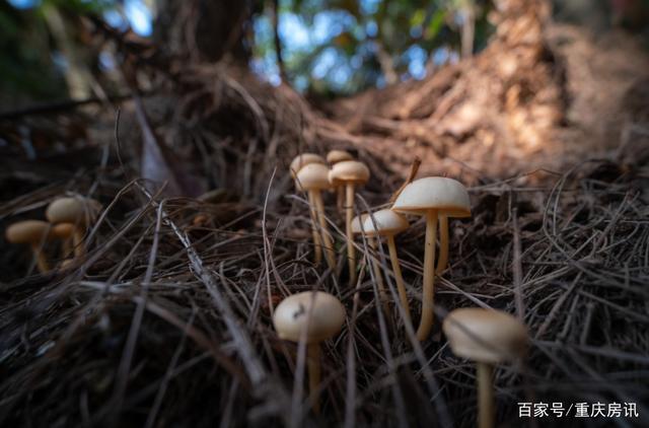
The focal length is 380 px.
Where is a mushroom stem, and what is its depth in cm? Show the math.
Location: (428, 277)
Edge pixels: (422, 341), (432, 210)
Apparent size = √((432 − 422)² + (341 − 210)²) = 131 px
Real size ≈ 4.6 cm
Depth = focal length × real size ÷ apparent size = 380 × 4.6 ÷ 131 = 13.3 cm
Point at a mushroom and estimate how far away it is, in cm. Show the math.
Location: (431, 207)
Edge pixels: (423, 339), (435, 176)
Apparent size = √((435 − 423)² + (339 − 176)²) = 163 px
Real size ≈ 5.2 cm
Depth = focal length × real size ÷ apparent size = 380 × 5.2 ÷ 163 = 12.1 cm
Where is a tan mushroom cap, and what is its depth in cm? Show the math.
Location: (485, 335)
Edge pixels: (442, 326), (526, 343)
Apparent size = √((526 − 442)² + (343 − 326)²) = 86 px
Real size ≈ 2.2 cm
Depth = focal length × real size ÷ apparent size = 380 × 2.2 ÷ 86 = 9.7 cm
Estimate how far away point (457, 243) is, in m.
0.173
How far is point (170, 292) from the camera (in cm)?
12.1
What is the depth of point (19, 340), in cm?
11.9
